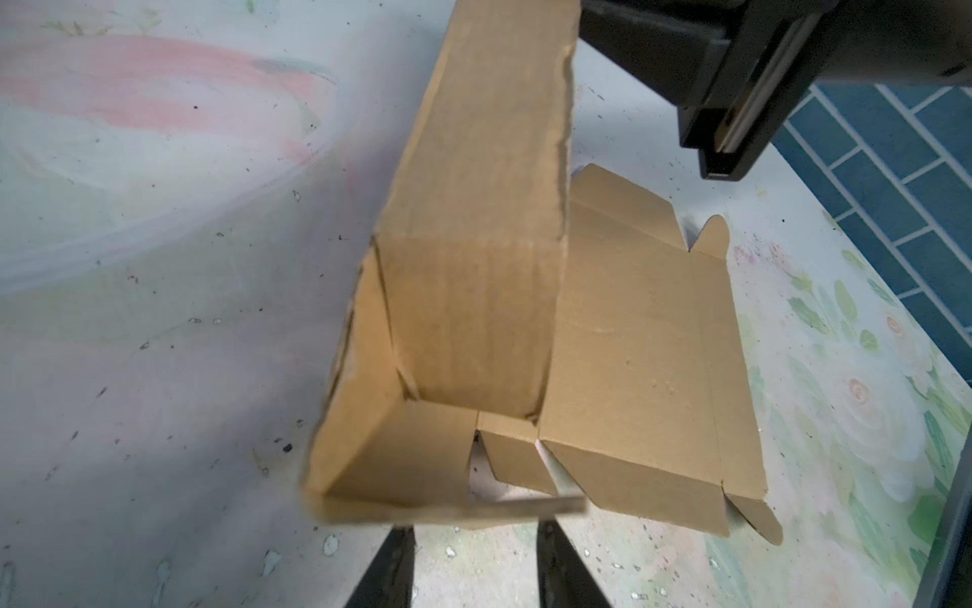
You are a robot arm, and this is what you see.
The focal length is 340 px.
Is the separation between the cardboard at pixel (646, 419) and the tool tip below 7.5 centimeters?
no
